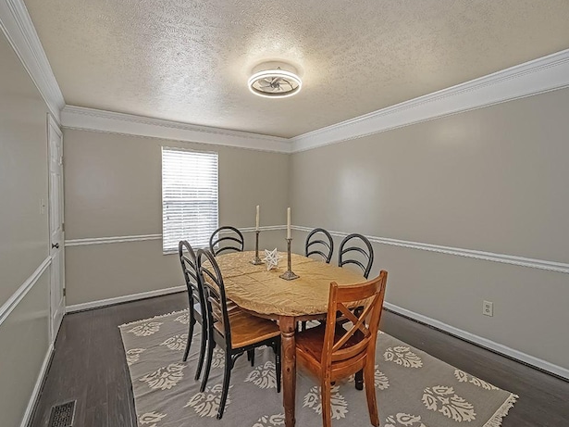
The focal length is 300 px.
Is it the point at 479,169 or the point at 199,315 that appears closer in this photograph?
the point at 199,315

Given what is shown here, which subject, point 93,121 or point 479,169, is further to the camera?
point 93,121

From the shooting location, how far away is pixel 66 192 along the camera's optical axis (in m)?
3.40

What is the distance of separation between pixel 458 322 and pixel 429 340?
1.20 ft

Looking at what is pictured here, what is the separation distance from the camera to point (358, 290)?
1.55 meters

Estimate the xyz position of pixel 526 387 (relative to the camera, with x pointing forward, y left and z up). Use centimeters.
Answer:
(218, -176, -126)

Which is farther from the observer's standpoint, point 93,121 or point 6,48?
point 93,121

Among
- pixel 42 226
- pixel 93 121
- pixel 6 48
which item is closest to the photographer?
pixel 6 48

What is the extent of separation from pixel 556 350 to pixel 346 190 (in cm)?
266

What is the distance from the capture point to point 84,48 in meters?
2.11

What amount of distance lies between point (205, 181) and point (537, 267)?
13.0 ft

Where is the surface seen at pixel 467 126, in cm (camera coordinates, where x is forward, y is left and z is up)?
(290, -177, 84)

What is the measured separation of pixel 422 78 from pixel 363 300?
213 cm

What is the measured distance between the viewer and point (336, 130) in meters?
4.36

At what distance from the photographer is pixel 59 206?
3201mm

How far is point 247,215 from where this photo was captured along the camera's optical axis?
491cm

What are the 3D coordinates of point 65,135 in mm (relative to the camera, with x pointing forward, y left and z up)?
(3398, 2537, 899)

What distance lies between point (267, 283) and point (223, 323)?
17.3 inches

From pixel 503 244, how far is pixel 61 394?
3698mm

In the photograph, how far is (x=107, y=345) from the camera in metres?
2.73

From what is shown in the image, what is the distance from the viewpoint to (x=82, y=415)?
1864mm

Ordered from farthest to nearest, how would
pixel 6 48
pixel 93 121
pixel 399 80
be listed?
pixel 93 121 > pixel 399 80 > pixel 6 48

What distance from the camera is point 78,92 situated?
9.70 feet
